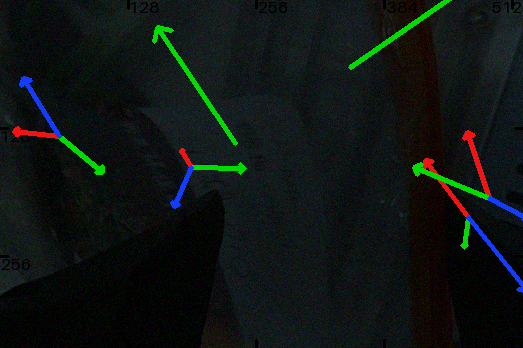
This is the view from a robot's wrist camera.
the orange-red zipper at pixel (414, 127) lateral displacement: right by 24 mm
